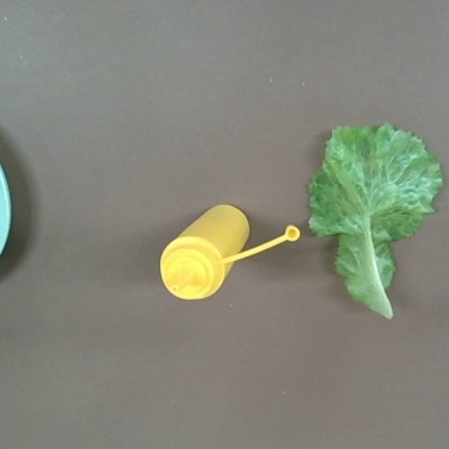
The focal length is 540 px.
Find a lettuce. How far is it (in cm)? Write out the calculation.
Position in the image: (375, 186)
Edges: (341, 275), (398, 130)
Apparent size = sqrt((398 - 341)^2 + (275 - 130)^2) = 156 px
Real size: about 13.9 cm
Distance from the camera = focal length * real size / apparent size = 540 * 13.9 / 156 = 48.1 cm
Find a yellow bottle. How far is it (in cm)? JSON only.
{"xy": [195, 262], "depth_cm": 37.2}
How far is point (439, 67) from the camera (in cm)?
46.2
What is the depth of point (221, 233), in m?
0.423
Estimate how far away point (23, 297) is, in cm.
56.0
